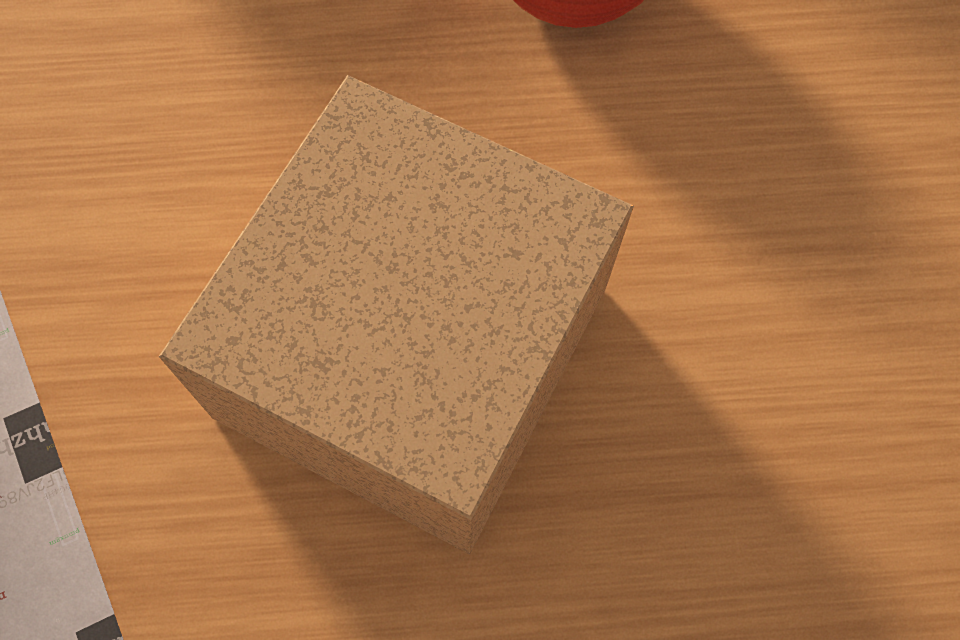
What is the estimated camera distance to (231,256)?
298 millimetres

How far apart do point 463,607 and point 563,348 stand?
0.094 meters

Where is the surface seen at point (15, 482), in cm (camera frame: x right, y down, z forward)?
(-15.7, 5.5, 34.1)

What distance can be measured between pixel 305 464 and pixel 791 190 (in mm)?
208

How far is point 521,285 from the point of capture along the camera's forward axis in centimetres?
29.6

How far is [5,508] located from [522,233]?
0.196 metres

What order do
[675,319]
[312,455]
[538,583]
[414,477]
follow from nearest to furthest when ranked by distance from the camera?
[414,477], [312,455], [538,583], [675,319]

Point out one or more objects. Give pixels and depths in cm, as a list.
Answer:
- box [401, 309]: 29.3 cm

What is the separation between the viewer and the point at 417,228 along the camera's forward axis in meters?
0.302

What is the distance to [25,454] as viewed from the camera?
0.344m

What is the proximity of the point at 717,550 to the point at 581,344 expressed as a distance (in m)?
0.084

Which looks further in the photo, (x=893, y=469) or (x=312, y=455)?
(x=893, y=469)

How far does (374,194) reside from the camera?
1.005 ft

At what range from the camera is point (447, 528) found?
30.7 centimetres

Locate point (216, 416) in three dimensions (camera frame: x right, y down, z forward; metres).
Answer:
(-0.089, 0.032, 0.339)

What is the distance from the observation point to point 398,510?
12.77 inches

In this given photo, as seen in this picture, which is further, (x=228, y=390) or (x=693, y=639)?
(x=693, y=639)

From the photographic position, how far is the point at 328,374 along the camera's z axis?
28.6 centimetres
